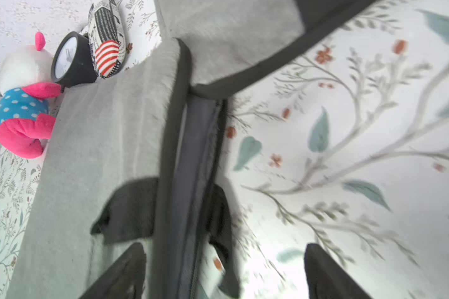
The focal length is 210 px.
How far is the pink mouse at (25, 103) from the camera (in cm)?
35.4
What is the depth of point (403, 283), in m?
0.118
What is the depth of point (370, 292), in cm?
12.4
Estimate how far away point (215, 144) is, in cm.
19.1
